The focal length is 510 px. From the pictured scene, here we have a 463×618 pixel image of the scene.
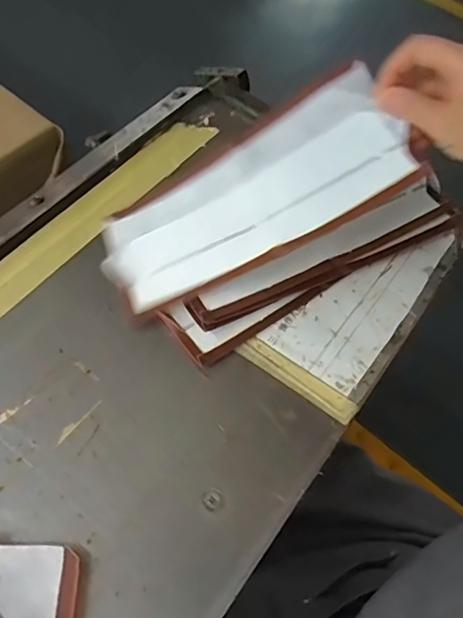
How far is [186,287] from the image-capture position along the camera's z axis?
0.377 m

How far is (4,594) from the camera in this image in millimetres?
277

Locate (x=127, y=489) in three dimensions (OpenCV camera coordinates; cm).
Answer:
(-6.5, 11.2, 31.7)

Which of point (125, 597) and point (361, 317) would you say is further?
point (361, 317)

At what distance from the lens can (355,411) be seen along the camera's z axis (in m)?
0.351

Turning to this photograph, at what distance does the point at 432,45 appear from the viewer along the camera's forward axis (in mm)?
319

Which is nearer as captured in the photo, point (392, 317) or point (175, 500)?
point (175, 500)

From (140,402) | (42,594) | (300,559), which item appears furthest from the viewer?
(300,559)

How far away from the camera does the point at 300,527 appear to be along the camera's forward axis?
0.501 metres

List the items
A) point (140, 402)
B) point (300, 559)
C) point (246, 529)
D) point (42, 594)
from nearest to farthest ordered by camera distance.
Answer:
point (42, 594), point (246, 529), point (140, 402), point (300, 559)

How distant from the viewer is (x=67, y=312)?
0.377m

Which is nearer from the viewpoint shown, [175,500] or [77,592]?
[77,592]

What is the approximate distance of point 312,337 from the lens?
37.7 cm

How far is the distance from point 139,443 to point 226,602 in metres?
0.106

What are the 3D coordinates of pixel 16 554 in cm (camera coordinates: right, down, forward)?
(-12.1, 13.8, 28.7)

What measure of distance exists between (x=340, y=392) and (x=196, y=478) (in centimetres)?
11.5

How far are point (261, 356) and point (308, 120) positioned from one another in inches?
6.98

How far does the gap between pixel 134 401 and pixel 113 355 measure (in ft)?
0.122

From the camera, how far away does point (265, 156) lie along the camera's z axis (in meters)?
0.390

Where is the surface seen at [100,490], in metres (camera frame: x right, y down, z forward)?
(-0.082, 0.113, 0.316)

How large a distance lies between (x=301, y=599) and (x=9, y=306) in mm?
317

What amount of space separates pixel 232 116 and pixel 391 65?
18.6 cm

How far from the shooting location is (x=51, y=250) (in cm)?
39.7
